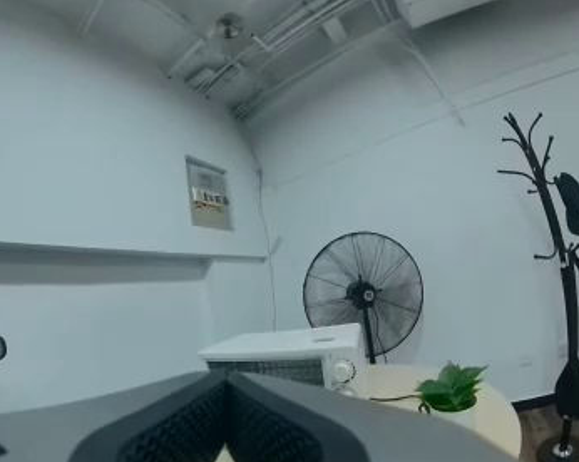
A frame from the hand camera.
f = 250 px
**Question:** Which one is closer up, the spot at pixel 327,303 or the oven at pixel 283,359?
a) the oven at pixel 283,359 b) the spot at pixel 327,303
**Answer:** a)

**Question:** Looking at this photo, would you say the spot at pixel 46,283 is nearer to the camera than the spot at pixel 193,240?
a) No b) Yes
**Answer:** b)

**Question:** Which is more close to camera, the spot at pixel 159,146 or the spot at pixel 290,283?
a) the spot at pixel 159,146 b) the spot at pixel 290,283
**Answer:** a)

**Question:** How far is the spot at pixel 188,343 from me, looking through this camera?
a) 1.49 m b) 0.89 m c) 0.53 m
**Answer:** a)

